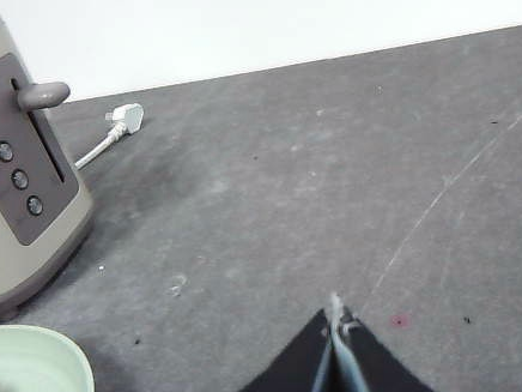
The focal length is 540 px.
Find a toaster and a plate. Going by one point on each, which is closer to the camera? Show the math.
Toaster: pixel (18, 200), depth ≈ 36.2 cm
Plate: pixel (34, 369), depth ≈ 31.5 cm
Compare the depths: 31.5 < 36.2
Answer: plate
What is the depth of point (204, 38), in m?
0.77
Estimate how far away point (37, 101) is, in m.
0.36
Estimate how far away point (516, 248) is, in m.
0.34
